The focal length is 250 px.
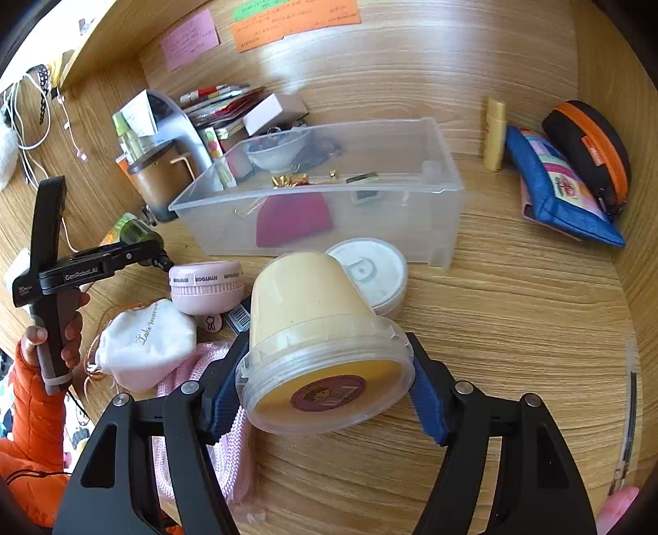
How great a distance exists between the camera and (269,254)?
0.791 feet

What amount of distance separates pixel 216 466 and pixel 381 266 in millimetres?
164

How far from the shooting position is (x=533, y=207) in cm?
16.9

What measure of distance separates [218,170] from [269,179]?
3.55 inches

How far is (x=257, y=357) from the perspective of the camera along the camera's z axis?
0.076m

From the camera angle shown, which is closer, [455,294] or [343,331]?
[343,331]

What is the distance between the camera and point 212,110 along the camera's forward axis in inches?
11.00

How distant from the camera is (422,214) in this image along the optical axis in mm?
157

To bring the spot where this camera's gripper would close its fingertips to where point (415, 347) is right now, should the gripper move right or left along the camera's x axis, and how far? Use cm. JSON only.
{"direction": "right", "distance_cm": 3.6}

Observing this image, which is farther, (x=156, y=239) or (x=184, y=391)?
(x=156, y=239)

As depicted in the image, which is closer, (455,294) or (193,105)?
(455,294)

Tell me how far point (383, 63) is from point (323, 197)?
0.268 meters

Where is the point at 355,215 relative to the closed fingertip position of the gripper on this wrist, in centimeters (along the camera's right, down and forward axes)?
(2.0, -7.7, 4.6)

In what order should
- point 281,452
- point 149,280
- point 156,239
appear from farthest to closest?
point 149,280, point 156,239, point 281,452

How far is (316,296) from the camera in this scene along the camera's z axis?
90 millimetres

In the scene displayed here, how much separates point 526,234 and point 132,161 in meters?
0.575

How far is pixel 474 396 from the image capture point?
66 millimetres

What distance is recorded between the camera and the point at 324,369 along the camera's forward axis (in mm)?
67

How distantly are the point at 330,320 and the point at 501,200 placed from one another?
276mm

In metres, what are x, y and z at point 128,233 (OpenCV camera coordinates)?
(-0.228, -0.047, 0.227)

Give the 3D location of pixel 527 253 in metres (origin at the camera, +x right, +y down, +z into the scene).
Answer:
(0.188, -0.019, 0.180)

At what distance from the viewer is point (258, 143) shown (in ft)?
1.008

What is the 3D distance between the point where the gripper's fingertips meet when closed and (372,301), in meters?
0.043

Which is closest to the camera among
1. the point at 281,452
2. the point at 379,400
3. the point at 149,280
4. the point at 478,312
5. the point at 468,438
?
the point at 468,438

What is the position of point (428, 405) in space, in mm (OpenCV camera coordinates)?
(35, 45, 72)

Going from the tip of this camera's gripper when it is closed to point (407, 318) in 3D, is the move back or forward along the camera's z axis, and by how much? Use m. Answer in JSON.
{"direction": "forward", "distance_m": 0.042}
